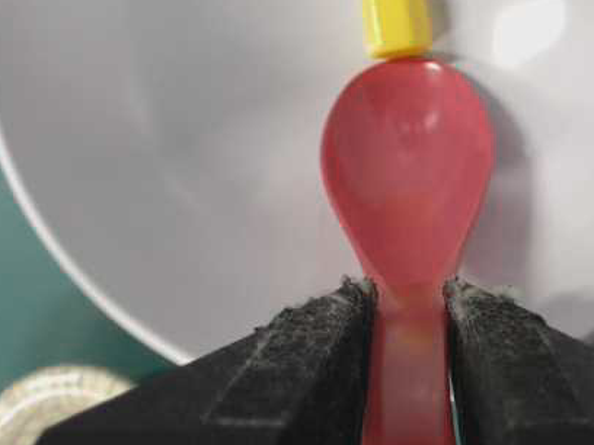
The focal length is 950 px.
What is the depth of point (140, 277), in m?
0.188
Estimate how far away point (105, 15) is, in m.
0.204
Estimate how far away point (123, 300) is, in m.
0.183
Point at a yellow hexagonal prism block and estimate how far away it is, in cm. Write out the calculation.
Location: (398, 18)
Edges: (363, 21), (433, 21)
Span in pixels = 433 - 363 = 70 px
Actual span ≈ 1.6 cm
Depth = focal length · actual span / span in pixels = 950 · 1.6 / 70 = 21.7 cm
